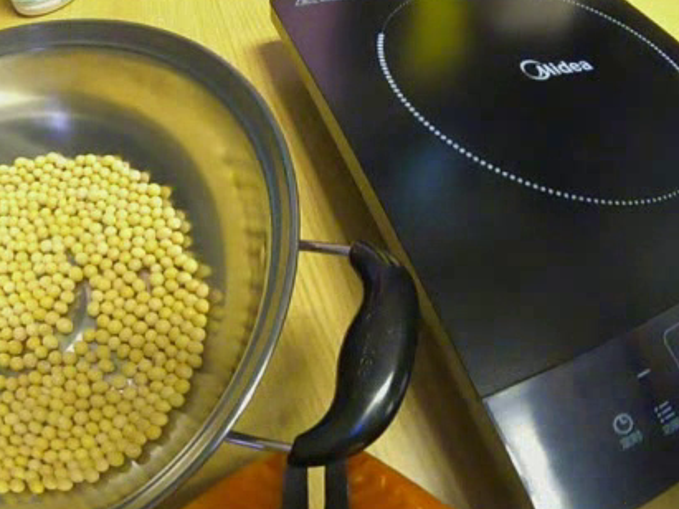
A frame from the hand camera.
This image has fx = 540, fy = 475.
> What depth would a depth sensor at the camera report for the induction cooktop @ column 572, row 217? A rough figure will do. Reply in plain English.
20 cm, roughly.
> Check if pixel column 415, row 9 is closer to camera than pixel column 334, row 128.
no
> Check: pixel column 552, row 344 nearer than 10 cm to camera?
no
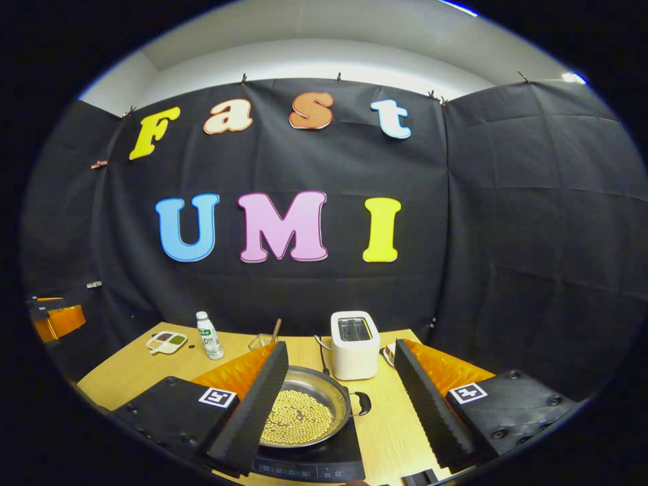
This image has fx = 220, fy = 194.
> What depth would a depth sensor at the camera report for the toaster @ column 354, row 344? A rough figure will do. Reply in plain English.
49 cm, roughly.
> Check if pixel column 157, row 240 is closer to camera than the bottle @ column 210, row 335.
no
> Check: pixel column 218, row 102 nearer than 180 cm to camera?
yes
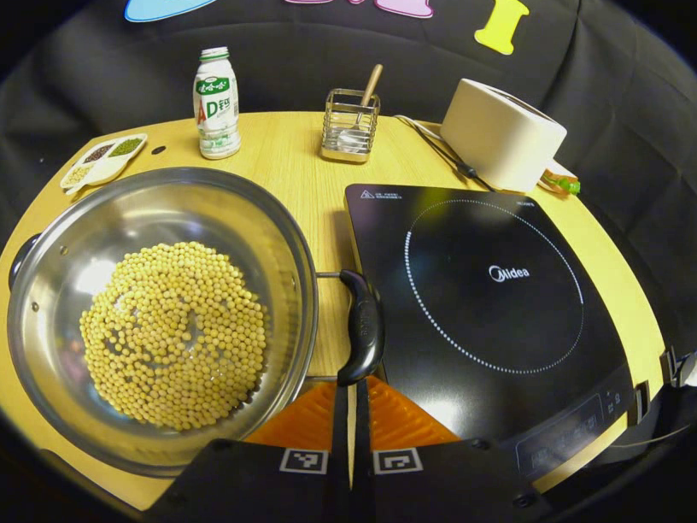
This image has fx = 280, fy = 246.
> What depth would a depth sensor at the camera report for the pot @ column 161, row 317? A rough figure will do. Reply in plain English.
19 cm, roughly.
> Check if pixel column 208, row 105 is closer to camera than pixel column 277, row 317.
no
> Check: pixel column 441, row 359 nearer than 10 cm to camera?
no
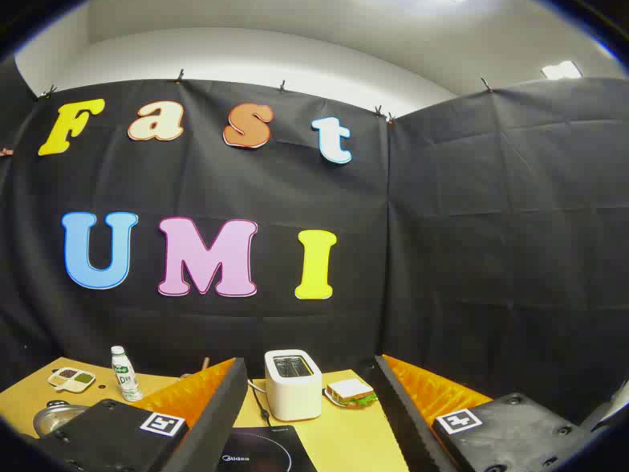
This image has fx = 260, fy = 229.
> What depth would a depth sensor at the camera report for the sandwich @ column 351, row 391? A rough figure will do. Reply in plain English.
58 cm, roughly.
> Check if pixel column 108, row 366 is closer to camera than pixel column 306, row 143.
yes
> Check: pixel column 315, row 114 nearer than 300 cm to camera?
yes
